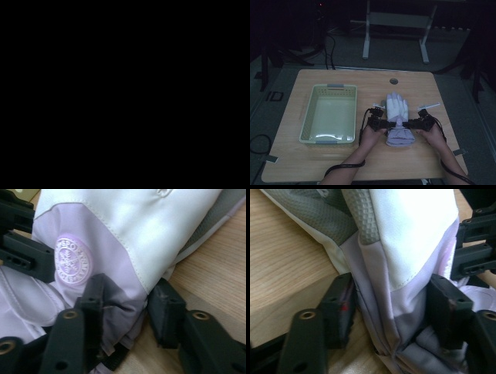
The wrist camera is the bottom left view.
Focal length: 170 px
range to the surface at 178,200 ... 74 millimeters
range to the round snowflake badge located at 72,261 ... 88 millimeters
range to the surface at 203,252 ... 119 millimeters
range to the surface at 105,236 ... 85 millimeters
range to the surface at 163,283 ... 88 millimeters
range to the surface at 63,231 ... 85 millimeters
